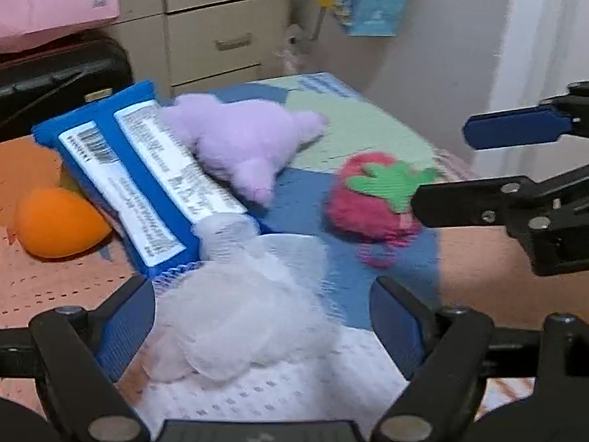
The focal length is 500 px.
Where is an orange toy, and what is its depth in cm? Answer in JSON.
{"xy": [56, 222], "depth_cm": 24.9}
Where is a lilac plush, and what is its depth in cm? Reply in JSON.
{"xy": [241, 141], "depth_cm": 30.1}
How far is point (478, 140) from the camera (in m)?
0.25
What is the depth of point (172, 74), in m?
1.19
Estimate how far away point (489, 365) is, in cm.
8.7
